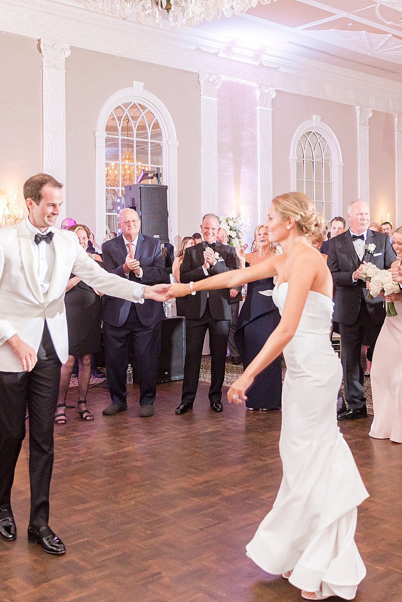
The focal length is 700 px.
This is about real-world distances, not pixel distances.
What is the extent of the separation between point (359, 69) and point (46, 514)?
1153cm

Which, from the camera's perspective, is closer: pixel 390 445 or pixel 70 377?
pixel 390 445

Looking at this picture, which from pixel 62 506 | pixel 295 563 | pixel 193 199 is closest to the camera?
pixel 295 563

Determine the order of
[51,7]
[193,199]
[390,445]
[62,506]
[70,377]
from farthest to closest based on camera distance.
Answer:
[193,199]
[51,7]
[70,377]
[390,445]
[62,506]

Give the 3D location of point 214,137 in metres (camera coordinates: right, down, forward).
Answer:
(0.21, -2.63, 10.98)

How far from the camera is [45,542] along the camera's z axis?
367cm

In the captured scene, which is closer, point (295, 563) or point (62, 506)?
point (295, 563)

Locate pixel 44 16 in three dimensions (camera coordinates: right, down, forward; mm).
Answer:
(-2056, -3734, 8808)

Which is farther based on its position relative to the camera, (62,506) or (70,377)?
(70,377)

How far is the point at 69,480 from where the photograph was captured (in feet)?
15.4

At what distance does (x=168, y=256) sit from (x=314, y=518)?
5.90m

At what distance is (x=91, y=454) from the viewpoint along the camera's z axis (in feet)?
17.2

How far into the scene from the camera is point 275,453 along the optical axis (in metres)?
5.26

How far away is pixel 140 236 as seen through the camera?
6.42 metres

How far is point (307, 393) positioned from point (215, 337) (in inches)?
139

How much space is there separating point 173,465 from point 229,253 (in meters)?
2.33

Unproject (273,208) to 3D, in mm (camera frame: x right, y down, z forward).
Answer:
(344, -440, 3273)

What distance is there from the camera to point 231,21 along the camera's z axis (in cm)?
995

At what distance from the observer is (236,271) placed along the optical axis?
136 inches

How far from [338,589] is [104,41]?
821 cm

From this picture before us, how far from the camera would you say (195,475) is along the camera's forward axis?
4789mm

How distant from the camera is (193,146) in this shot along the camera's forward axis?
10727 millimetres

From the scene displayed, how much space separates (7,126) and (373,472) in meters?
6.20
